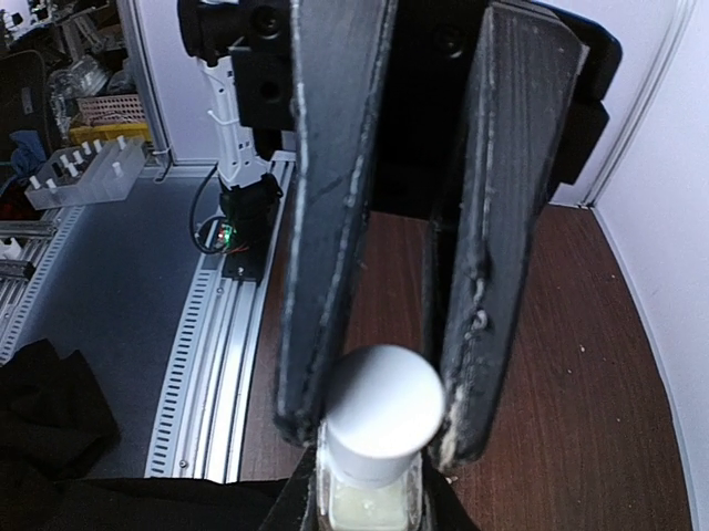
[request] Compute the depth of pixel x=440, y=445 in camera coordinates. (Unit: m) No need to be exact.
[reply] 0.04 metres
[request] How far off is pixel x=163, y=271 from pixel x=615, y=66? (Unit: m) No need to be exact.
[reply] 0.65 metres
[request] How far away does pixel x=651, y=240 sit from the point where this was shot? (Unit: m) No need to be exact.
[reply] 0.61 metres
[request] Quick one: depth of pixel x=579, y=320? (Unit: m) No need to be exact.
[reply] 0.58 metres
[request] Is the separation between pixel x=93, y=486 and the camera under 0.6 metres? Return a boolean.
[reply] true
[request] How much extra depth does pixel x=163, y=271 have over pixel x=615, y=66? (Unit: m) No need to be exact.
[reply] 0.51 metres
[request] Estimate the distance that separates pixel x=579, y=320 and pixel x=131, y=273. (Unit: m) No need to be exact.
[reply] 0.79 metres
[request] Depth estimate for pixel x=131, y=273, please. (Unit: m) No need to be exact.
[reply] 0.57 metres
